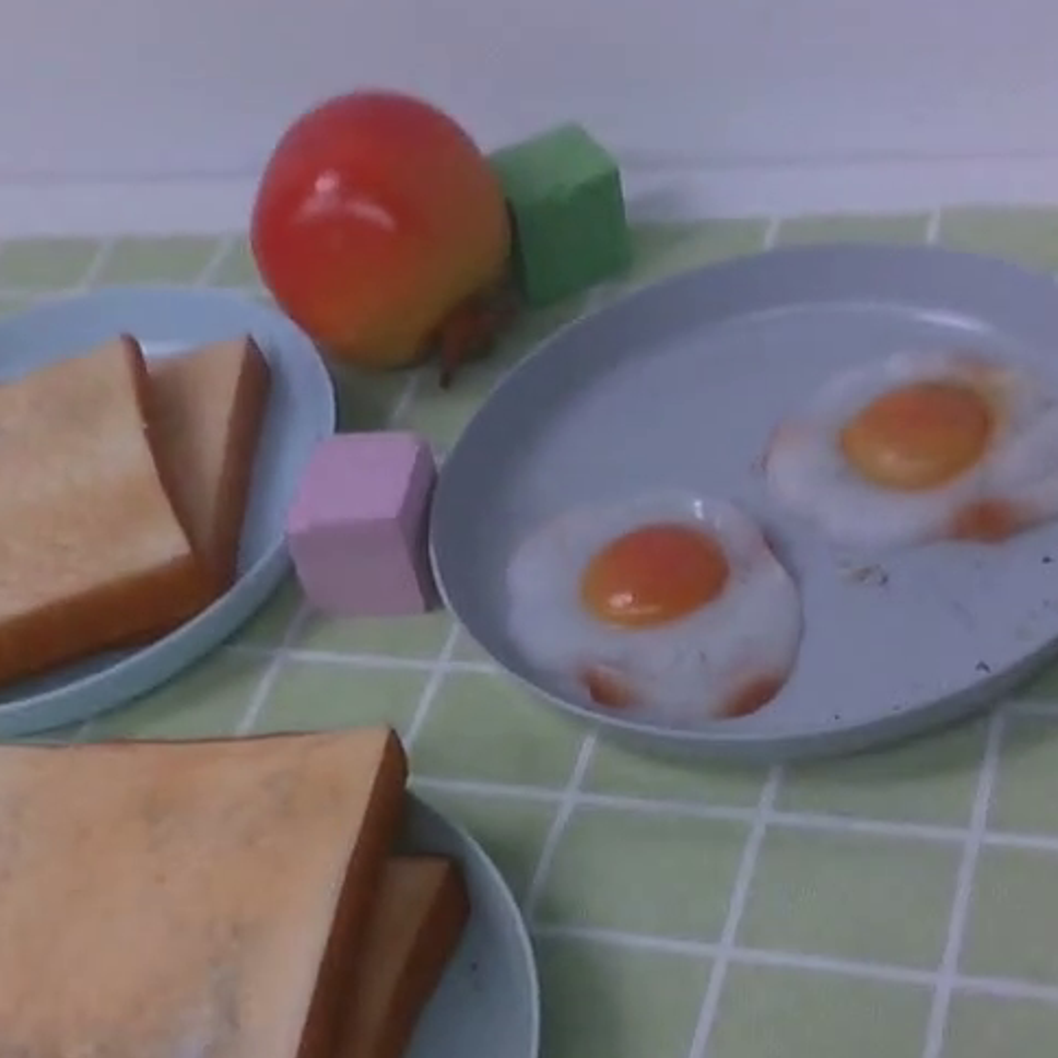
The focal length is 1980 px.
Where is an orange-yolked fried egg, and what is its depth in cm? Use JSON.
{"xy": [652, 619], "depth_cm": 50.3}
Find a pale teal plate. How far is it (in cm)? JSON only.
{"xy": [175, 318], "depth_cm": 63.2}
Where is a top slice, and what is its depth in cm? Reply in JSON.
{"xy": [77, 1039], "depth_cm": 41.5}
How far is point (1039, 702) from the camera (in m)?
0.46
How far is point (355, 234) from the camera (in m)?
0.56
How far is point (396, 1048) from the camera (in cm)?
43.4
